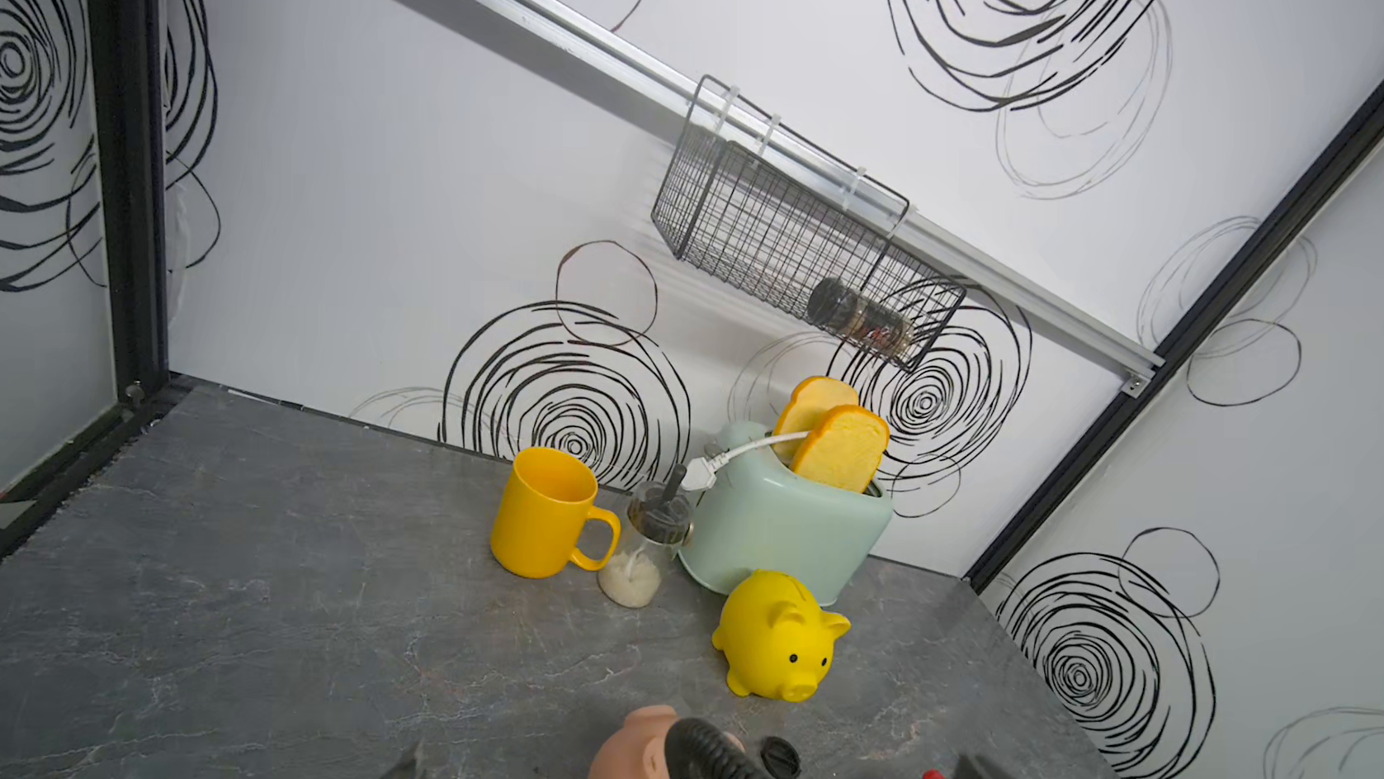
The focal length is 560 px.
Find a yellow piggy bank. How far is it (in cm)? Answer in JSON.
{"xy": [774, 635], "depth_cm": 50.1}
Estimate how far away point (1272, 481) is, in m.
0.69
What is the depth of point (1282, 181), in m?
0.72
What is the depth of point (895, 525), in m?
0.92
